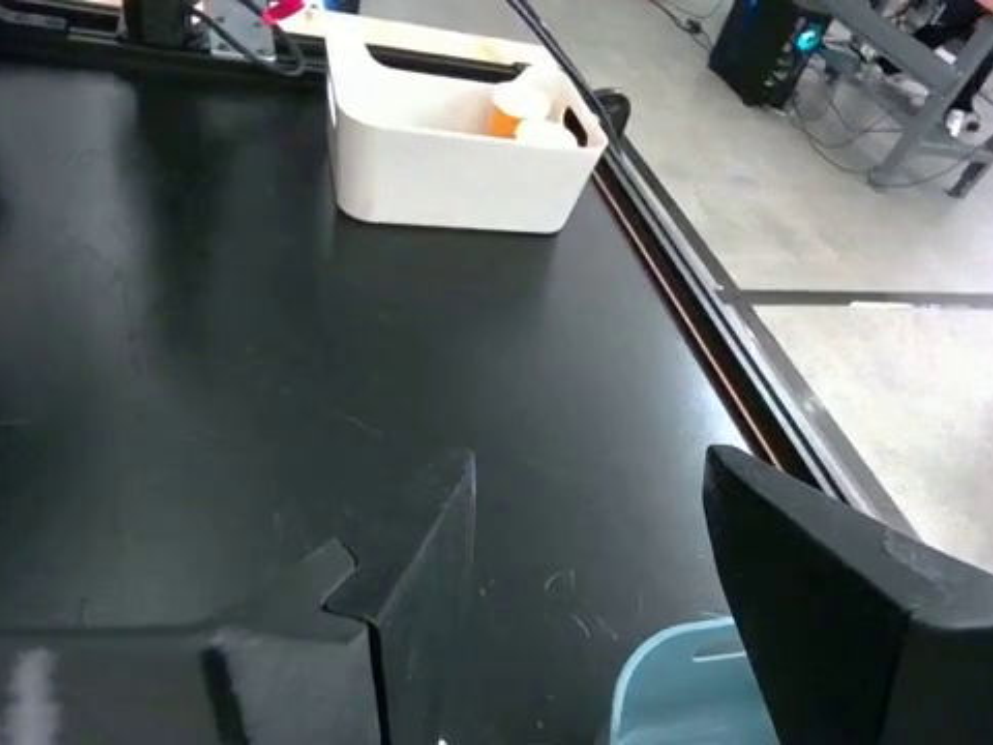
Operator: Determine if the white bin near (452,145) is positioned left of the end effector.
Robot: Yes
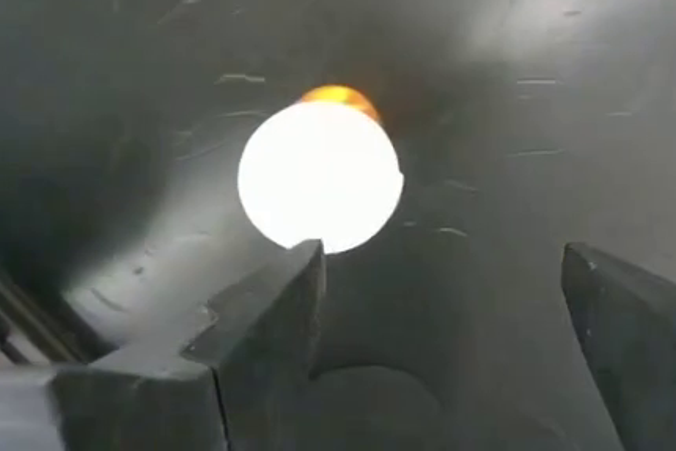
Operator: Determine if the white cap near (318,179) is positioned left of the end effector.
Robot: Yes
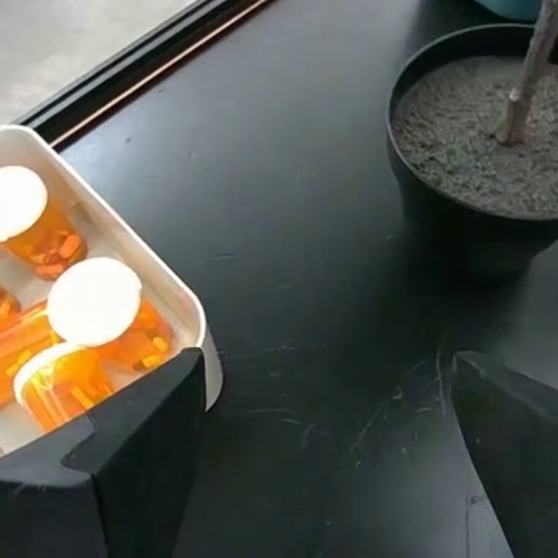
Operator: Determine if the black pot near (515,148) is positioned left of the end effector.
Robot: No
